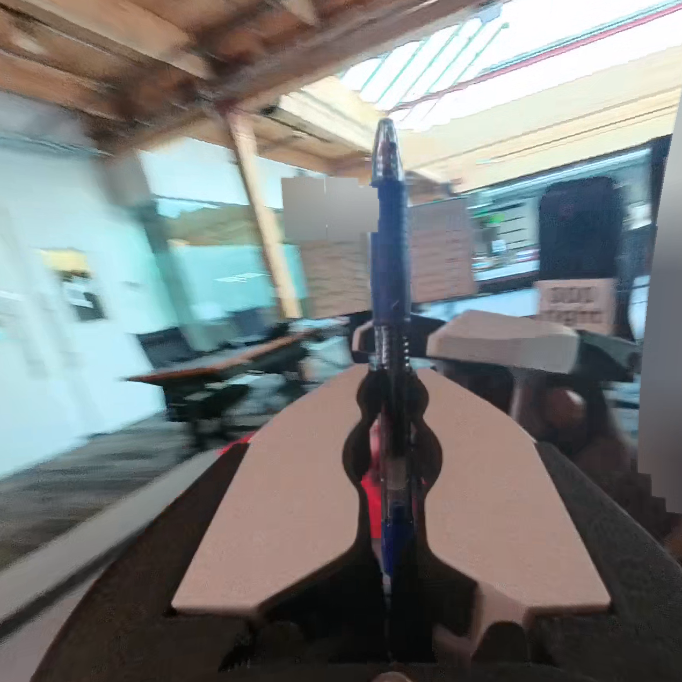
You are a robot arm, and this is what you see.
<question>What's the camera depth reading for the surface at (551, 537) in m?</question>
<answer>Around 0.065 metres.</answer>
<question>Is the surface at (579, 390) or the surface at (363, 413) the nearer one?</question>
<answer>The surface at (363, 413) is closer.</answer>
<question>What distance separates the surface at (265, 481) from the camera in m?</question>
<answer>The camera is 0.084 metres from the surface at (265, 481).</answer>
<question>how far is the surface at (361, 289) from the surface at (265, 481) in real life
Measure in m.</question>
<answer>I get 1.615 metres.</answer>
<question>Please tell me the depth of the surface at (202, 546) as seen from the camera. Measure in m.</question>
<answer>Around 0.071 metres.</answer>
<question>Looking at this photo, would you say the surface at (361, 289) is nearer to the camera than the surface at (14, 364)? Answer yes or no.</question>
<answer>yes</answer>
